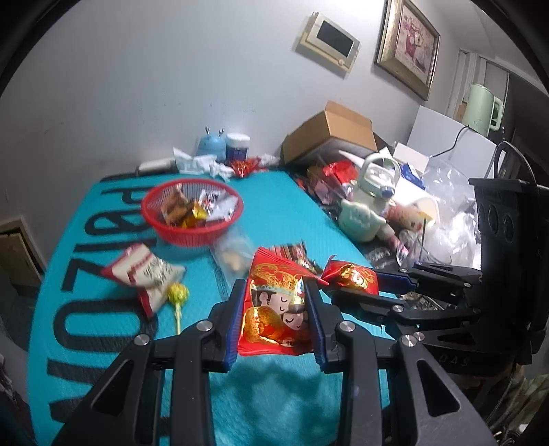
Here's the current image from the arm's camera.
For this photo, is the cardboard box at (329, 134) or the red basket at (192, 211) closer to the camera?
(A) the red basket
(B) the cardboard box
A
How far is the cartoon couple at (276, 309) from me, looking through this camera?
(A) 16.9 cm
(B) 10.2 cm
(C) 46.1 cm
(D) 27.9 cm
B
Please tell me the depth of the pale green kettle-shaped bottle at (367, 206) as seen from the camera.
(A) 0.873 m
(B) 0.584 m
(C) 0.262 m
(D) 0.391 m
D
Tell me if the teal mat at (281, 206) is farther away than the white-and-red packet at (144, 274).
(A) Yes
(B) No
A
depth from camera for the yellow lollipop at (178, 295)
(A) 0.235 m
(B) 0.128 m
A
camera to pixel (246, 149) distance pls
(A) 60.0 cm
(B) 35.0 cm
A
